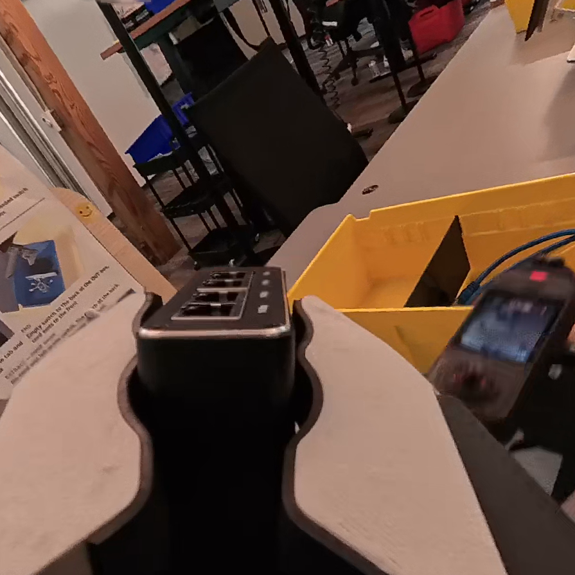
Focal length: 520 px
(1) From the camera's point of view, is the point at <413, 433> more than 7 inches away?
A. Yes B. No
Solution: B.
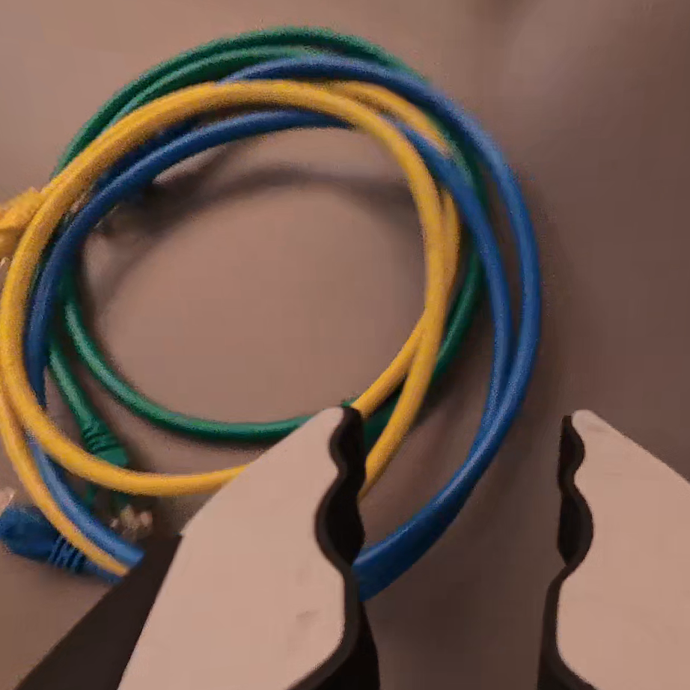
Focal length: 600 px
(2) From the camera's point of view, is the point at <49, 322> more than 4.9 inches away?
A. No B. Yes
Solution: B.
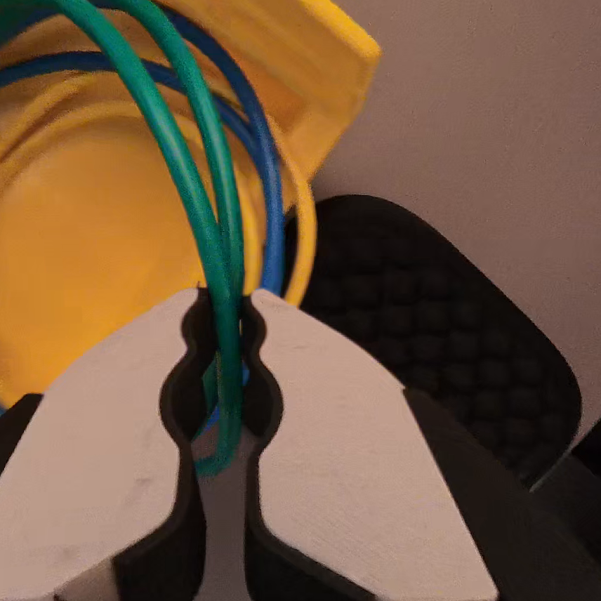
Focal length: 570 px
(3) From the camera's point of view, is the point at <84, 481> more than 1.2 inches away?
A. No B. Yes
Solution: B.
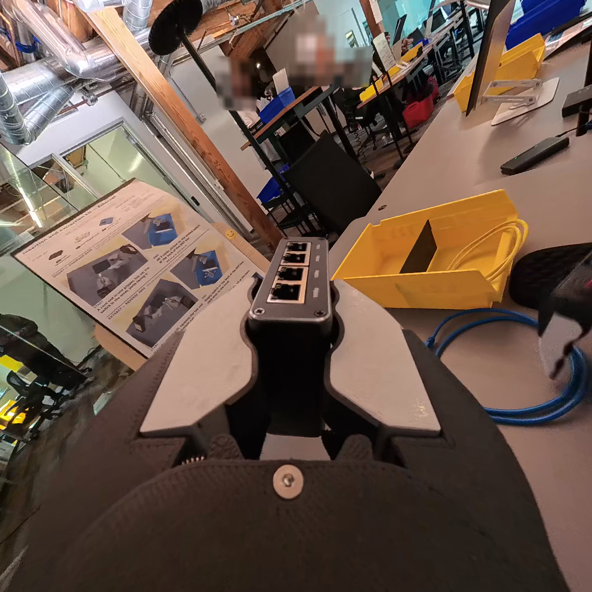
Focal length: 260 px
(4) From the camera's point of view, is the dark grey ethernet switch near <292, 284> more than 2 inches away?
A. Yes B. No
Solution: A.
